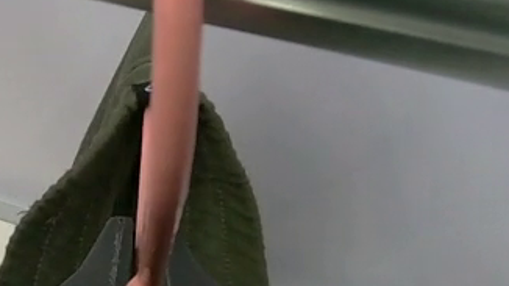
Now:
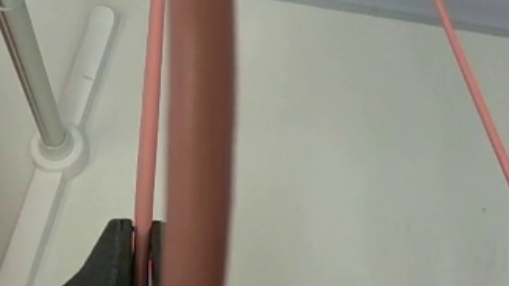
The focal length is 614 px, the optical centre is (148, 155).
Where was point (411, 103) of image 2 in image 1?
out of view
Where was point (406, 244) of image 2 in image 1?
out of view
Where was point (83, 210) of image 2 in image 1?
out of view
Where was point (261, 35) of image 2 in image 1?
out of view
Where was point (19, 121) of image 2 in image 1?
out of view
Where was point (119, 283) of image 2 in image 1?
on the gripper
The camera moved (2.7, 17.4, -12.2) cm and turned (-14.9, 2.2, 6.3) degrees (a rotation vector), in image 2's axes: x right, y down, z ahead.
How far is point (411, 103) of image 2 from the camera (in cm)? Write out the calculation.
Same point in image 1: out of view, so can't triangulate
Depth ≈ 64.9 cm
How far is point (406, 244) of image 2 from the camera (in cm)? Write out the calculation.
Same point in image 1: out of view, so can't triangulate
Depth ≈ 57.9 cm
